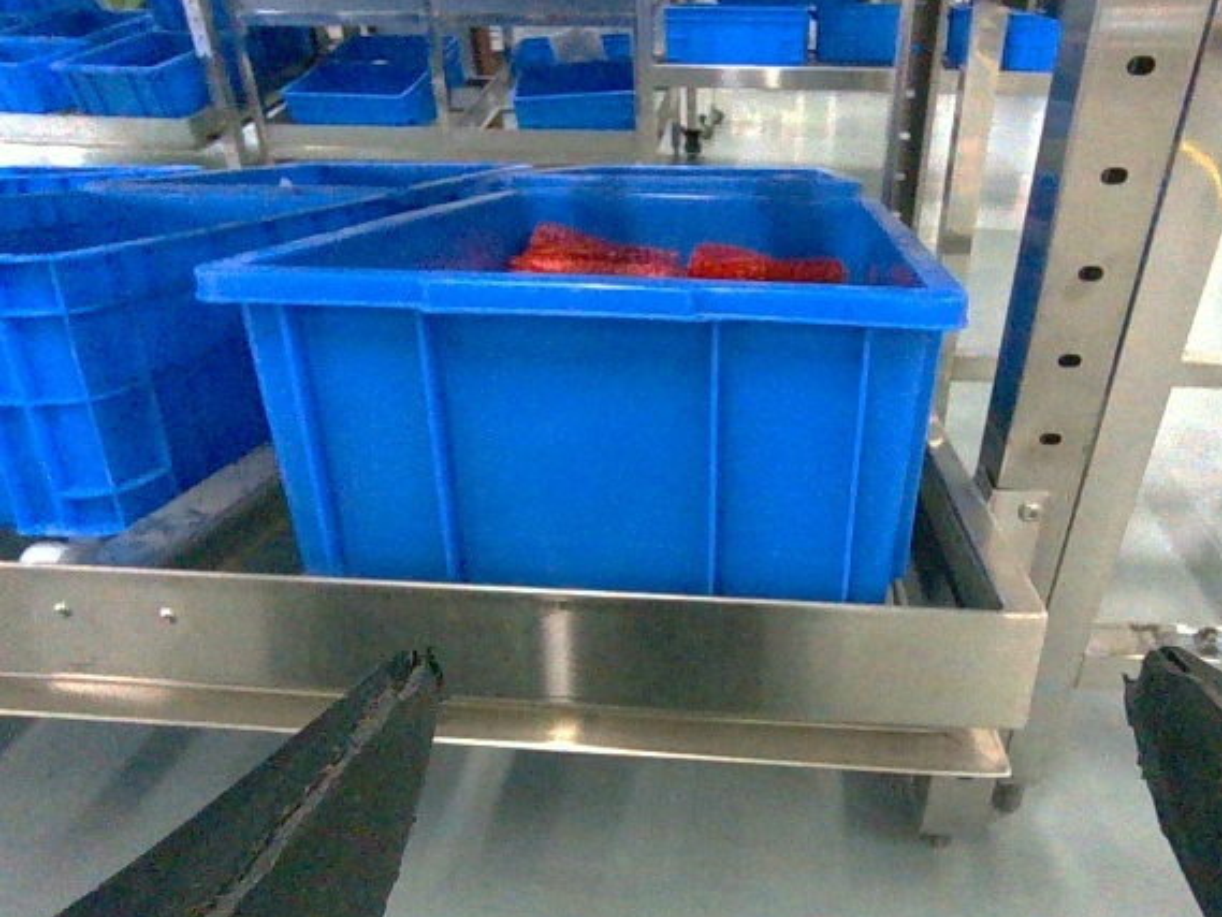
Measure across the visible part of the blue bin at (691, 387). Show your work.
Real span ≈ 31.9 cm
Opposite edges: (258, 366), (929, 399)
Apparent span = √((929 − 258)² + (399 − 366)²) = 672 px
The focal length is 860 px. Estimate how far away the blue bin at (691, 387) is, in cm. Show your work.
Distance from the camera = focal length × real span ÷ apparent span = 860 × 31.9 ÷ 672 = 40.8 cm
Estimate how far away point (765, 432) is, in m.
0.397
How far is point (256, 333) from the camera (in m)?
0.404
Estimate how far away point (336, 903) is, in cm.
7.8
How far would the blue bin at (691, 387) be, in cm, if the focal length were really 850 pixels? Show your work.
Distance from the camera = focal length × real span ÷ apparent span = 850 × 31.9 ÷ 672 = 40.3 cm
